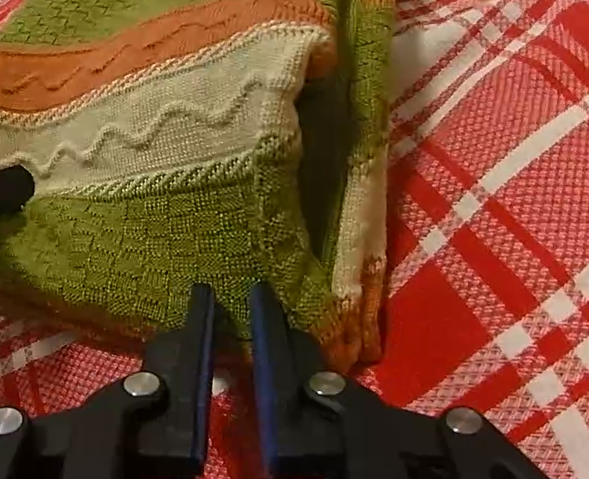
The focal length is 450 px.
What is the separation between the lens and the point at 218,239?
12.1cm

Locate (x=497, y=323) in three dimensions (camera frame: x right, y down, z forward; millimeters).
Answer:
(52, 22, 104)

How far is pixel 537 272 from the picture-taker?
0.104 m

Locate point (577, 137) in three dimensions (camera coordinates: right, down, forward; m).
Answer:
(0.087, -0.027, 0.113)

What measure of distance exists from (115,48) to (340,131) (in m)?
0.108

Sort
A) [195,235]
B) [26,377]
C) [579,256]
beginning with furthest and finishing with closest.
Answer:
[26,377] > [195,235] > [579,256]

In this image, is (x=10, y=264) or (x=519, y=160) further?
(x=10, y=264)

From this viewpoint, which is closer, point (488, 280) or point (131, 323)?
point (488, 280)

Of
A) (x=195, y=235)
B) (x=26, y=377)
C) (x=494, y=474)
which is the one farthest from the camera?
(x=26, y=377)

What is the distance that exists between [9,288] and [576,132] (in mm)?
210

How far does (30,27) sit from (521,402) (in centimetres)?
26.7

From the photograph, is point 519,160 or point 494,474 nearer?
point 494,474

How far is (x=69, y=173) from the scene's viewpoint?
0.483 ft

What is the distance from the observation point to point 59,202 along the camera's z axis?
0.145 meters

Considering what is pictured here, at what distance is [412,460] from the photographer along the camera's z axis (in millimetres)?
70

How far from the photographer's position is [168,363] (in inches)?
3.44

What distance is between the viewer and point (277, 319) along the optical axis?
0.101 m

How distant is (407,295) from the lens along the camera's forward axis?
11.9 cm

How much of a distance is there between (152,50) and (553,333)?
0.162 m

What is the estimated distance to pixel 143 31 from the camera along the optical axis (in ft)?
0.534

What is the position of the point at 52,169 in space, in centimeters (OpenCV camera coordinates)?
(-9.3, -2.5, 15.2)

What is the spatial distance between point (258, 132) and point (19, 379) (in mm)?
136

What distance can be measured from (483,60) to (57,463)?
17.0 cm
